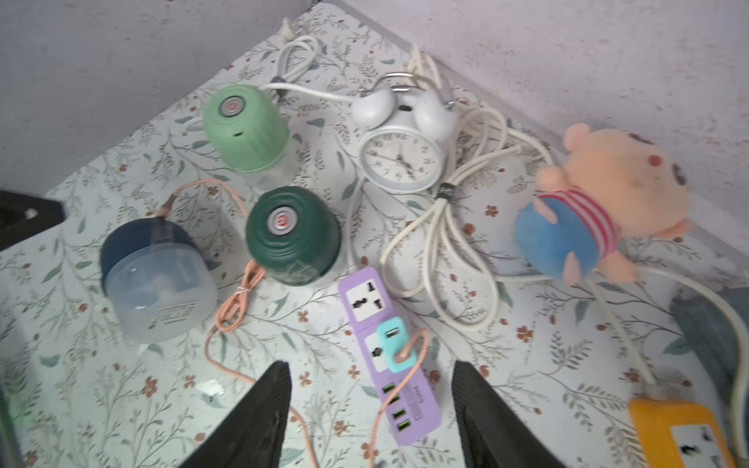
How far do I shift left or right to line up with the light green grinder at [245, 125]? Estimate: 0.139 metres left.
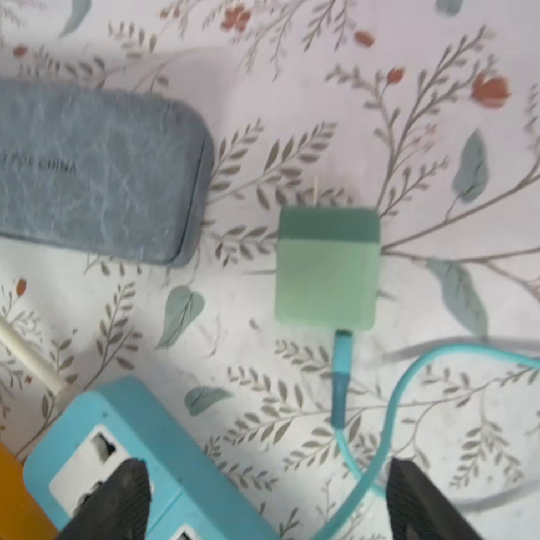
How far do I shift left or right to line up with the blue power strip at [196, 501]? Estimate: 0.029 metres left.
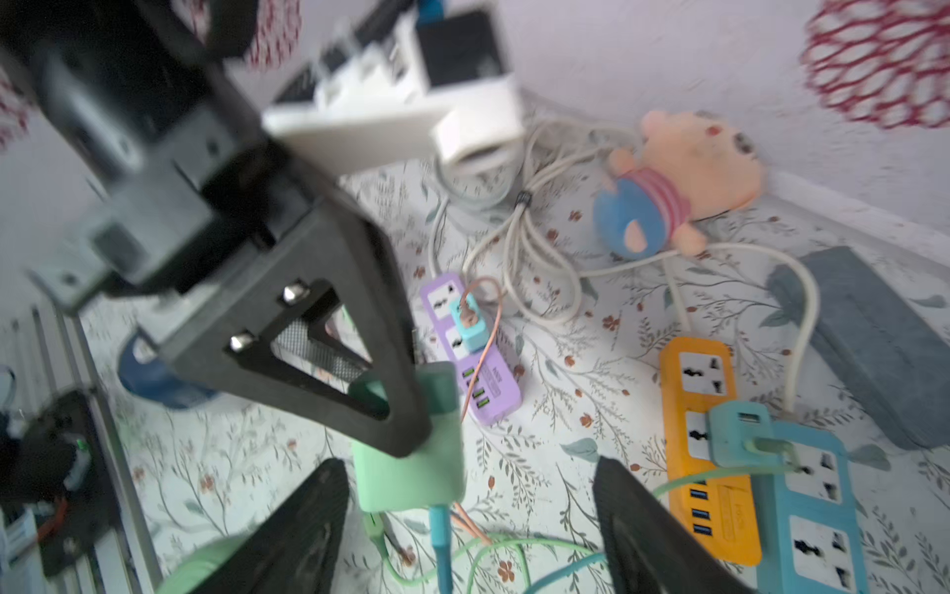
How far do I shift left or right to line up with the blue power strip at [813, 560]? Estimate: 0.242 metres right.
